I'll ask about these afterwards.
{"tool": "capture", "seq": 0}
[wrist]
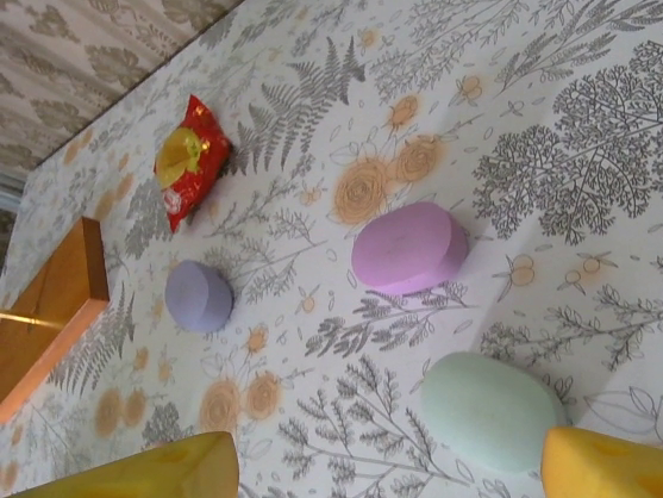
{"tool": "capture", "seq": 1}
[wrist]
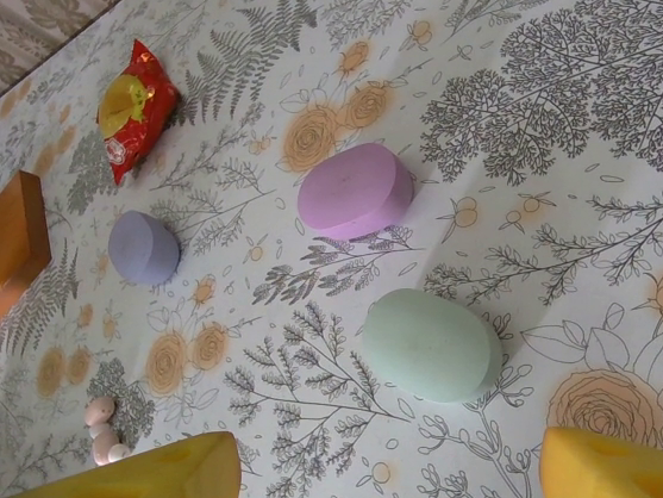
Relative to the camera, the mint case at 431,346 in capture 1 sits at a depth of 18 centimetres.
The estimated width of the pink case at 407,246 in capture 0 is 6 centimetres.
